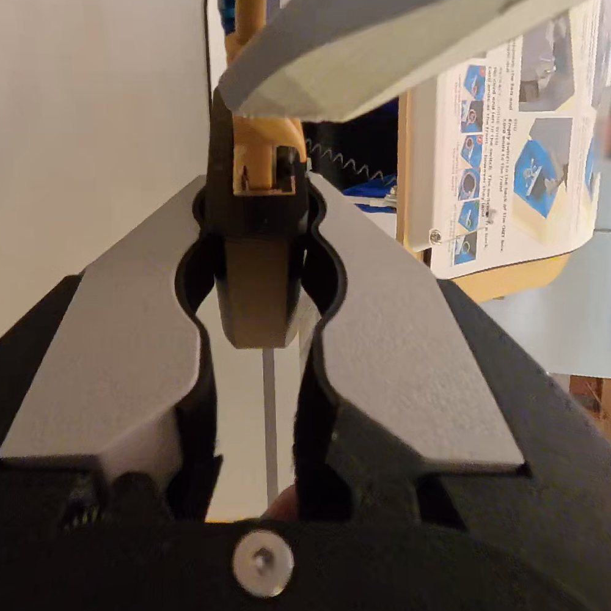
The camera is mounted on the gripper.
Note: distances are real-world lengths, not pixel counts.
How much distance lies between point (424,123) and point (342,181), point to point?
Answer: 1609 mm
Looking at this photo, what's the depth of point (424,123)?
Answer: 376 mm
With point (412,364) as zero, what's the depth of point (58,274)?
Answer: 140 mm
Do you think point (542,554) or point (137,37) is closer to the camera?
Answer: Point (542,554)
Calculate the distance from point (412,364) to point (542,554).
Answer: 27 mm
In three-dimensional space, how far apart are point (327,128) and point (137,37)?
Answer: 1577 mm
